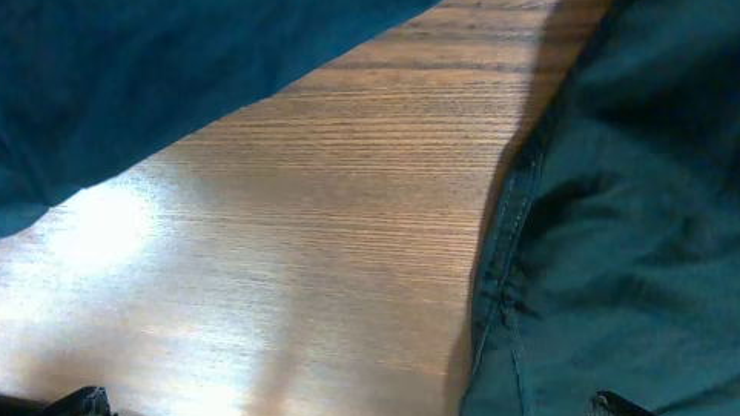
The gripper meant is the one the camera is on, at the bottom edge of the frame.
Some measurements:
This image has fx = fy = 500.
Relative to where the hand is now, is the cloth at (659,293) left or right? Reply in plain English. Right!
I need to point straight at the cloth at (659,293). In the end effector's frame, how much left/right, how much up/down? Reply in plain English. It's 12.5 cm to the right and 3.4 cm down.
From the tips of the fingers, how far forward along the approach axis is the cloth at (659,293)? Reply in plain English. Approx. 9.9 cm.
